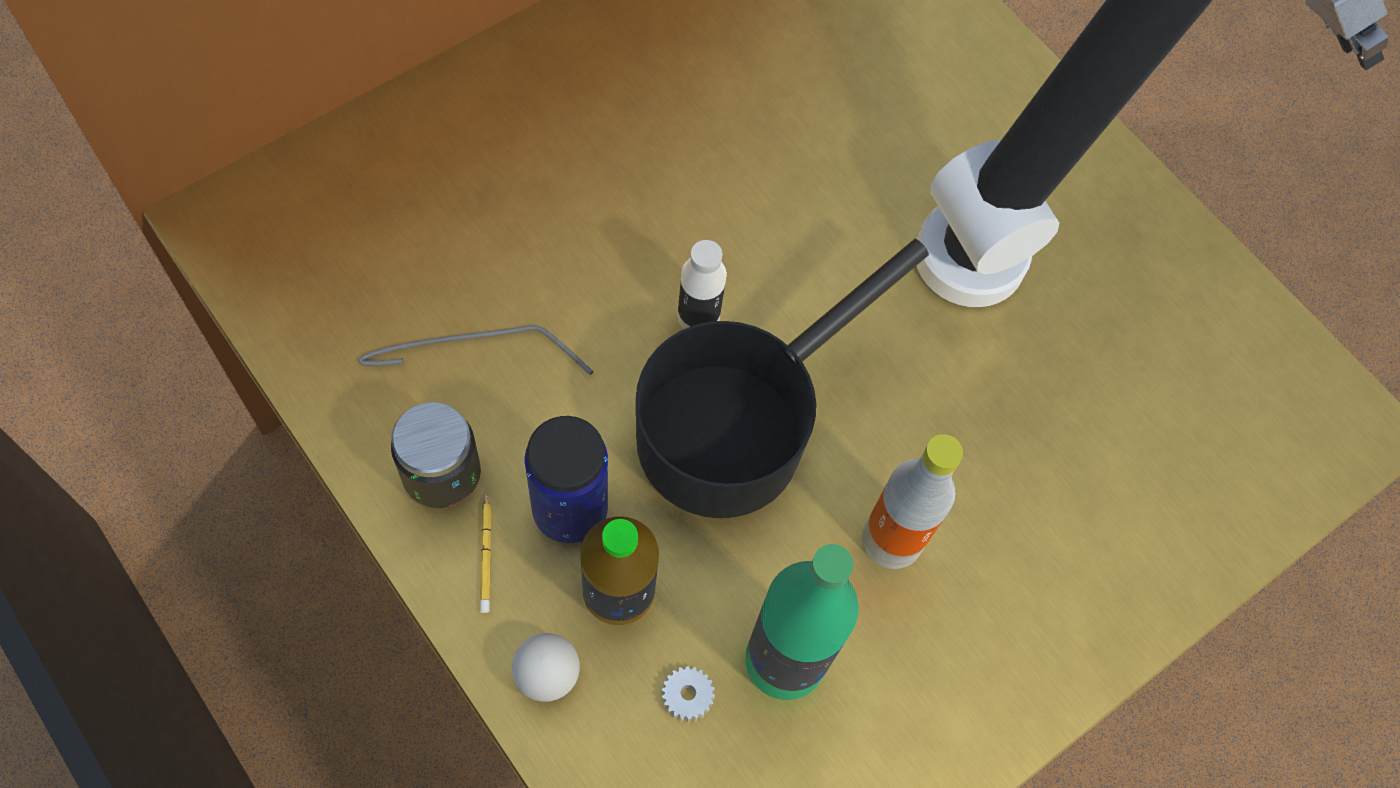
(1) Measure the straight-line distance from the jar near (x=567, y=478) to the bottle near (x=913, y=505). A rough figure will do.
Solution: Around 0.3m, point to point.
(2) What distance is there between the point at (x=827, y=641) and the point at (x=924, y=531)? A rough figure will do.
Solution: approx 0.2m
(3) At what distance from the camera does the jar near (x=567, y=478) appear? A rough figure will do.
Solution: Maybe 1.2m.
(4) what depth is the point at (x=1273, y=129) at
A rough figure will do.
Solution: Approximately 2.3m.
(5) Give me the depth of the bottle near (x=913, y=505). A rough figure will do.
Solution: 1.2m, roughly.
